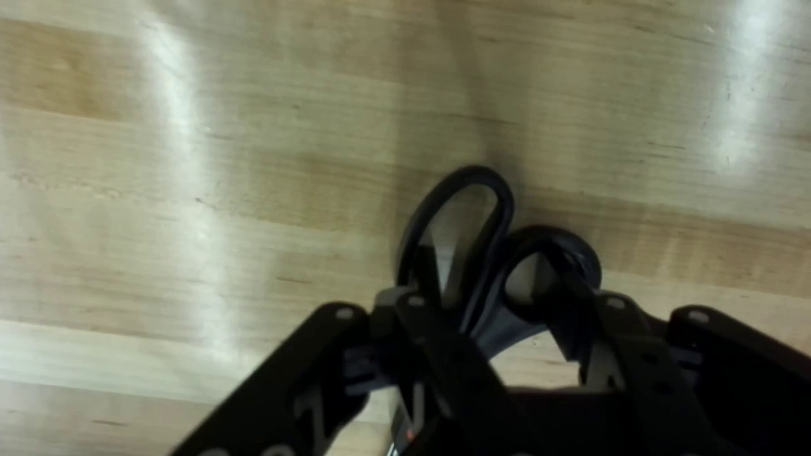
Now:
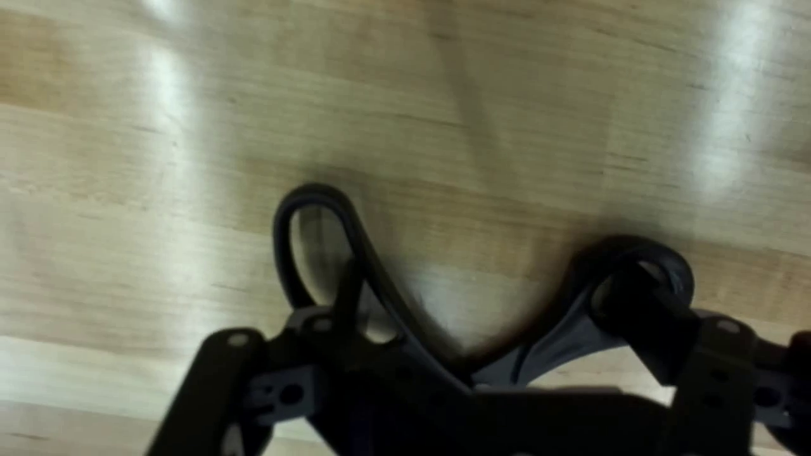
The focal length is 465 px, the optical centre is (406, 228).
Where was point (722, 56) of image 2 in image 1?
[755, 46]
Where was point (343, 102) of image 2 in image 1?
[398, 104]
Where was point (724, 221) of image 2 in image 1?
[758, 204]
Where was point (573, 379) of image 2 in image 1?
hidden
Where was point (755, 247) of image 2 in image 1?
[788, 227]
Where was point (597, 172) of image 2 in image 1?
[636, 161]
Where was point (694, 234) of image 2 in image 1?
[729, 216]
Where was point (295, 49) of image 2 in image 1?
[354, 57]
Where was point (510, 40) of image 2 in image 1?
[553, 41]
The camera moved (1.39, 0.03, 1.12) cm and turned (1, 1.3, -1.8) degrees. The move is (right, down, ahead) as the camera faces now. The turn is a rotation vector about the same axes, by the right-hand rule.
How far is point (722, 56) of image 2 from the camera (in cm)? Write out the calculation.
Match in image 1: (755, 46)
Lens distortion: small
With the camera's turn undone = (755, 46) rotated by (-1, -1.3, 1.8) degrees = (742, 69)
Disparity in x = 742 − 722 = 20 px
Pixels from centre = 742 − 406 = 336 px
Depth = (focal length × move right − pixels from centre × move ahead) ÷ disparity = (465 × 1.39 − 336 × 1.12) ÷ 20 = (646.35 − 376.32) ÷ 20 = 270.03 ÷ 20 = 13.5 cm
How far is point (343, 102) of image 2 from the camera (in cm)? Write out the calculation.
Match in image 1: (398, 104)
Lens distortion: small
With the camera's turn undone = (398, 104) rotated by (-1, -1.3, 1.8) degrees = (391, 112)
Disparity in x = 391 − 343 = 48 px
Pixels from centre = 391 − 406 = -15 px
Depth = (focal length × move right − pixels from centre × move ahead) ÷ disparity = (465 × 1.39 − (-15) × 1.12) ÷ 48 = (646.35 − (-16.8)) ÷ 48 = 663.15 ÷ 48 = 13.8 cm
